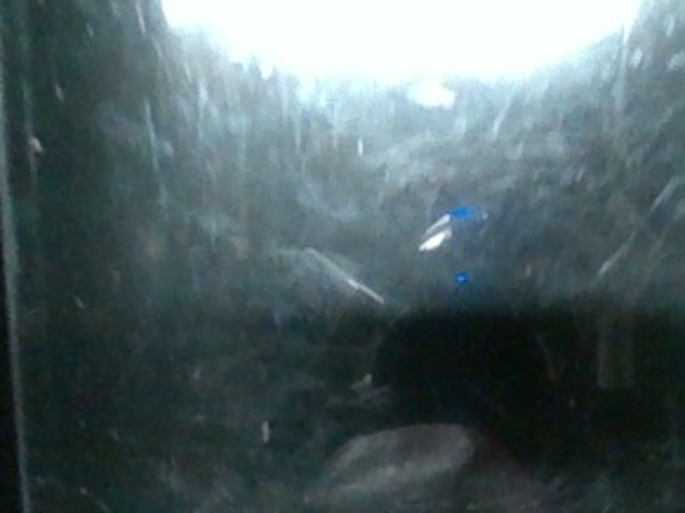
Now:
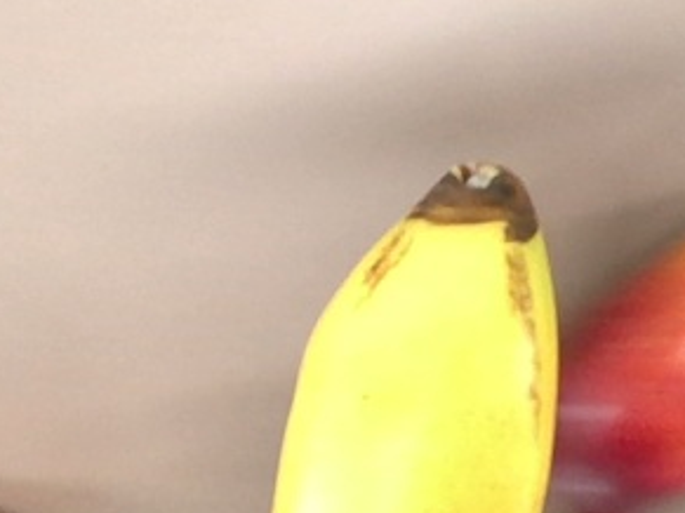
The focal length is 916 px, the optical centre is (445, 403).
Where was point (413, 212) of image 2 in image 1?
moved
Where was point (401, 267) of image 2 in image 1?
moved
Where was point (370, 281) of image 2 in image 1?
moved
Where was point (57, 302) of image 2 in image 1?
out of view
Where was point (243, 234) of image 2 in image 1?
out of view
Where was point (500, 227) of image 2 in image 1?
moved
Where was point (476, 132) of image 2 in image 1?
out of view
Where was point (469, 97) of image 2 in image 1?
out of view
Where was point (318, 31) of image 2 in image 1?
out of view
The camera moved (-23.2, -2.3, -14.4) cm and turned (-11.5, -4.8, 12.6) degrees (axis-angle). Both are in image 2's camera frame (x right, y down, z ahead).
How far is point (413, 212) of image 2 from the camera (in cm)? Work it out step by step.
Match in image 1: it moved, so can't triangulate
Depth ~ 13.1 cm
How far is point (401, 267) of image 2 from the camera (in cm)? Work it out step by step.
Match in image 1: it moved, so can't triangulate
Depth ~ 12.2 cm
